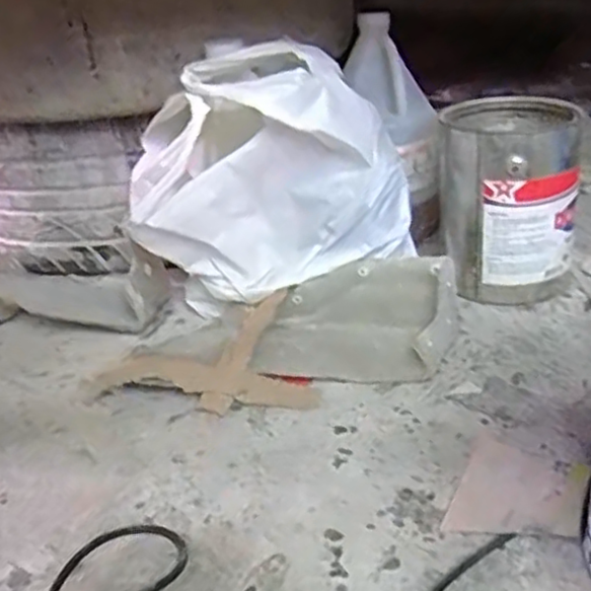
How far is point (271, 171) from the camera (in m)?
0.696
